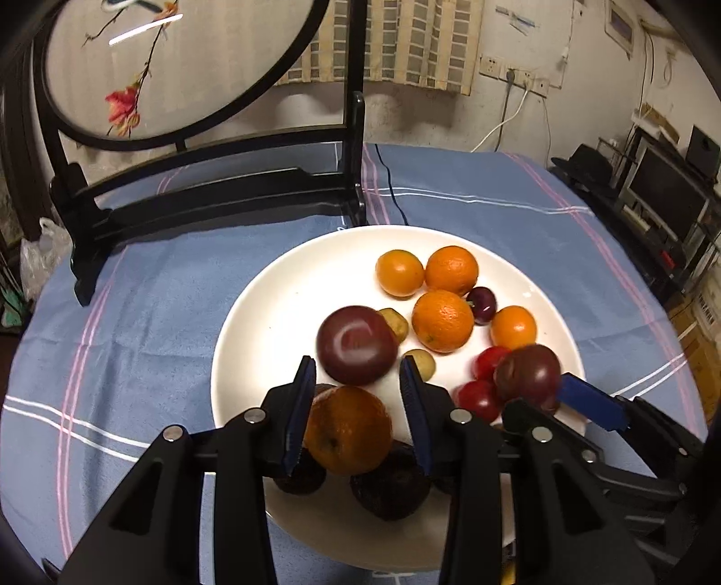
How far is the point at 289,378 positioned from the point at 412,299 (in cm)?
11.7

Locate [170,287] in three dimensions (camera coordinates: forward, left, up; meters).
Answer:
(0.224, 0.179, 0.008)

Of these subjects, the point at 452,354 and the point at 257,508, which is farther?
the point at 452,354

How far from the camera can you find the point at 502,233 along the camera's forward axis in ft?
1.006

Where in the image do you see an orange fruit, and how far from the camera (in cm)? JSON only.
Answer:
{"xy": [349, 429], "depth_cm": 10.6}

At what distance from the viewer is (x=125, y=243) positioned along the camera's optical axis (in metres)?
0.258

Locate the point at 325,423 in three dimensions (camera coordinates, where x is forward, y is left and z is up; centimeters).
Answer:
(10.9, 1.3, -5.4)

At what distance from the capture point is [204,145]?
21.0cm

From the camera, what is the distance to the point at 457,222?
0.312m

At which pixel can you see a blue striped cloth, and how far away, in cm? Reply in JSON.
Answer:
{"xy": [149, 310], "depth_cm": 20.5}

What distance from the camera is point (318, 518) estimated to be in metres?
0.106

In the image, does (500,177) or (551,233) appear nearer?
(551,233)

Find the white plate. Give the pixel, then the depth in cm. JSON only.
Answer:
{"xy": [270, 288], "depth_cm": 19.6}

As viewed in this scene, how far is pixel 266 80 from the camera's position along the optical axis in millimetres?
182

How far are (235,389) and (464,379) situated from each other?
6.04 inches

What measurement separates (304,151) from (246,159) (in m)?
0.097

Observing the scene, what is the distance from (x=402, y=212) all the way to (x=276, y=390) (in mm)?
276

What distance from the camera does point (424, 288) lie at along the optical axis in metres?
0.230

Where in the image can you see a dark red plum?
(356,344)

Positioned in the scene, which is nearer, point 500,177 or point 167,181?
point 167,181

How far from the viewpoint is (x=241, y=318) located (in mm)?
174
